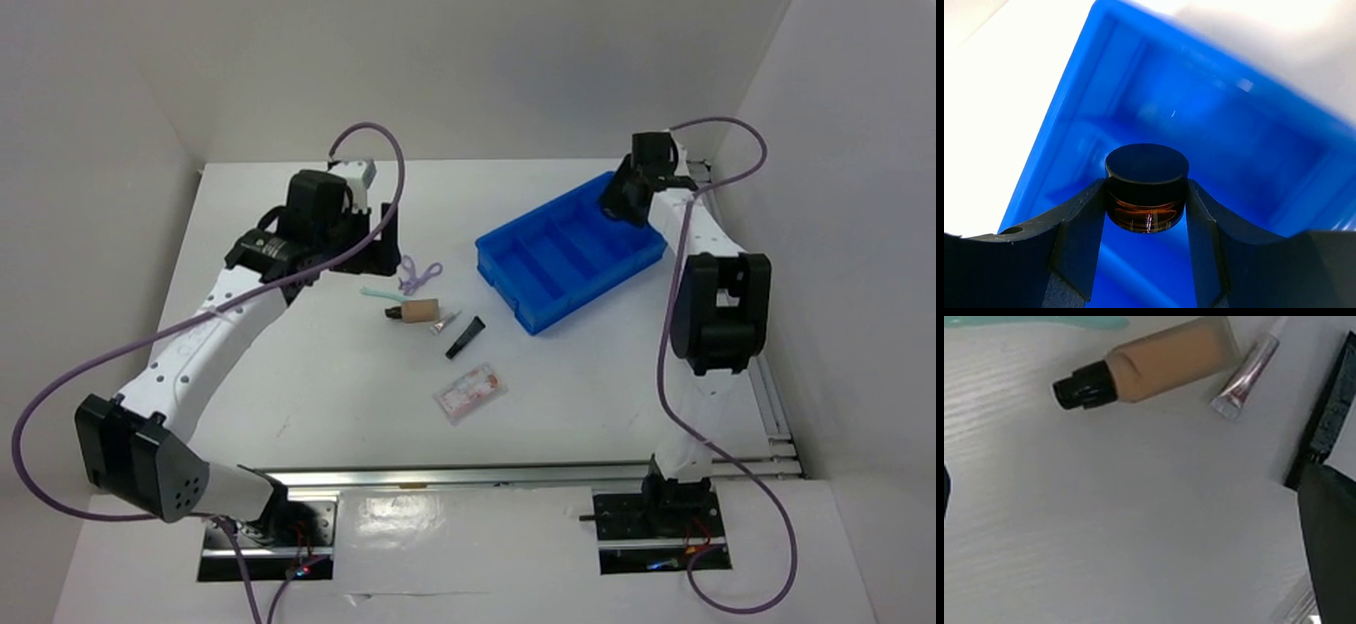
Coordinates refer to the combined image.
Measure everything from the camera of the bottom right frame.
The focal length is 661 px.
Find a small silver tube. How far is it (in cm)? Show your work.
Location: (1249, 370)
Endpoints: (1220, 414), (1282, 332)
Size in pixels = √((1282 − 1220)² + (414 − 332)²) = 103 px
Actual size ≈ 6.0 cm
Depth = focal length × actual size ÷ size in pixels = 661 × 6.0 ÷ 103 = 38.5 cm
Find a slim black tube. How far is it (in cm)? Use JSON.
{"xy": [1330, 409], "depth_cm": 37.6}
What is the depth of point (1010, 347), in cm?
36.6
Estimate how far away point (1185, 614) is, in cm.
38.2
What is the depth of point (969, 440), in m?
0.363
